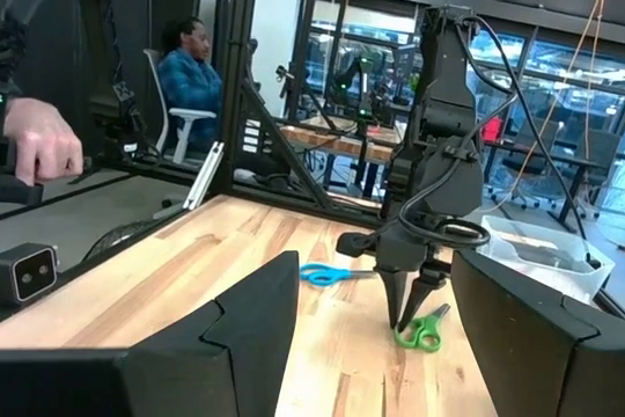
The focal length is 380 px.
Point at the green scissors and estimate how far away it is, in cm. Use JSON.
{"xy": [424, 339], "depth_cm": 44.7}
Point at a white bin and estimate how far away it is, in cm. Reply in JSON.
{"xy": [539, 250], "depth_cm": 74.5}
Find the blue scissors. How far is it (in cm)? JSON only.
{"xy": [323, 276], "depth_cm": 53.8}
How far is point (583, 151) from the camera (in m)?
3.873
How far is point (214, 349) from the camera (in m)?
0.056
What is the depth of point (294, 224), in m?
0.712
